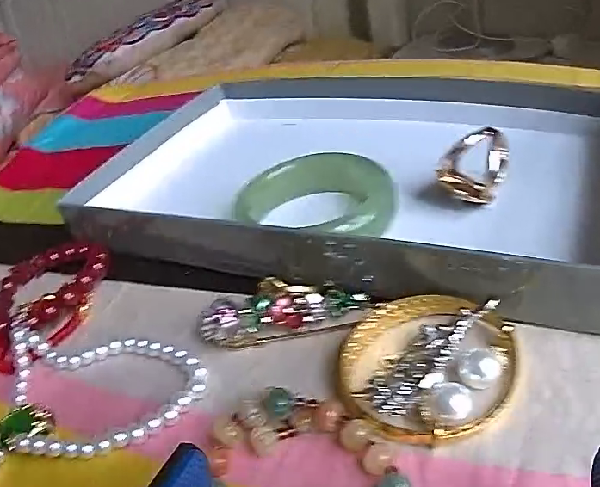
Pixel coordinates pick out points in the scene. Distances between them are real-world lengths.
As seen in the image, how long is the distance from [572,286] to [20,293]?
28.7 centimetres

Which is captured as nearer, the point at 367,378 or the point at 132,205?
the point at 367,378

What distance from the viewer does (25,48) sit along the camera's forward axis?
65.47 inches

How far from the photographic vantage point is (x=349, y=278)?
20.6cm

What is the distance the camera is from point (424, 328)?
17.8 cm

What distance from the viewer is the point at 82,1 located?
142.0cm

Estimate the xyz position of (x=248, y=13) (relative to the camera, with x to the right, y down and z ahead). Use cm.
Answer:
(-13.3, -51.5, 111.2)

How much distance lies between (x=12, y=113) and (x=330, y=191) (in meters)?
1.161

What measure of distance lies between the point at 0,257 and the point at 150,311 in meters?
0.175

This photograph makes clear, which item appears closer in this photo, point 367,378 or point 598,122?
point 367,378

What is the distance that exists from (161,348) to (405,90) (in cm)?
22.2

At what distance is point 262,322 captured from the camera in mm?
201

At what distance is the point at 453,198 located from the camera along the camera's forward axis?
251 mm

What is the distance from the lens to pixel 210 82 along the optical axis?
526 mm

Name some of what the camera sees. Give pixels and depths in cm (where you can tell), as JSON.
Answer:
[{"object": "gold bangle", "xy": [429, 375]}, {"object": "green bangle", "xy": [318, 194]}, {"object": "jewelled hair clip", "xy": [279, 315], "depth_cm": 20.2}, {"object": "gold ring", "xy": [477, 164]}]

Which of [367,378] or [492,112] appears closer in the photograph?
[367,378]

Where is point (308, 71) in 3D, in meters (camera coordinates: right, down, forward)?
(0.004, -0.160, 0.477)

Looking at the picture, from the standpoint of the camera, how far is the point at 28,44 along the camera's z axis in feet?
5.387
